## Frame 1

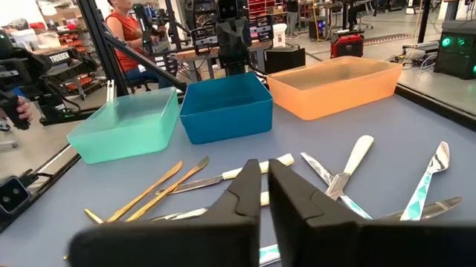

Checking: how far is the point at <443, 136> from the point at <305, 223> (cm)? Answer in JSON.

{"result_cm": 43.5}

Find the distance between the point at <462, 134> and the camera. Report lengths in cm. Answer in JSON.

{"result_cm": 37.0}

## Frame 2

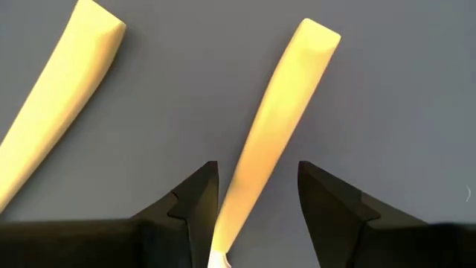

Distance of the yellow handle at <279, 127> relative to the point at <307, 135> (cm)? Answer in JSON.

{"result_cm": 1.8}

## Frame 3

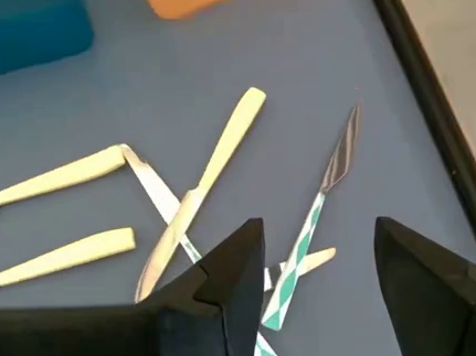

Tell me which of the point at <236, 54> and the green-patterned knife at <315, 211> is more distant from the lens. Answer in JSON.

{"result": "point at <236, 54>"}

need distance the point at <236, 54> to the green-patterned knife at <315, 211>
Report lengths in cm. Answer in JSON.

{"result_cm": 18.0}

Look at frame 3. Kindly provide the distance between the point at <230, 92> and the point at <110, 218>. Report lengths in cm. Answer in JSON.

{"result_cm": 16.0}

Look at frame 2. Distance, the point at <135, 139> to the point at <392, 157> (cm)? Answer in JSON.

{"result_cm": 12.9}

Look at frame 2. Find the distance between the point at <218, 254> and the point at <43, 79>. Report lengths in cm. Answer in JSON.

{"result_cm": 11.2}

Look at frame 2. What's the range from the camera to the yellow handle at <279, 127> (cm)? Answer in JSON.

{"result_cm": 11.2}

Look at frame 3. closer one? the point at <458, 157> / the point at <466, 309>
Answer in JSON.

{"result": "point at <466, 309>"}

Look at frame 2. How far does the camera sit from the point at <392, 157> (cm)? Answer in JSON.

{"result_cm": 12.3}

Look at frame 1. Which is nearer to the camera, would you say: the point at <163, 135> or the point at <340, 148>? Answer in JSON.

{"result": "point at <340, 148>"}

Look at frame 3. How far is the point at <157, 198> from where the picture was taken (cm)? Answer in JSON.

{"result_cm": 32.5}

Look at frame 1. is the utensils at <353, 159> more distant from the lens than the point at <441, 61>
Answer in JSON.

{"result": false}

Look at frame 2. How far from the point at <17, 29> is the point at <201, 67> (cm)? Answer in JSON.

{"result_cm": 8.4}

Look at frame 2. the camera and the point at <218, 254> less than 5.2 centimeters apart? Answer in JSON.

{"result": false}

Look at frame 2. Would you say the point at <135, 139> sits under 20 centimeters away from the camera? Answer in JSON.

{"result": true}

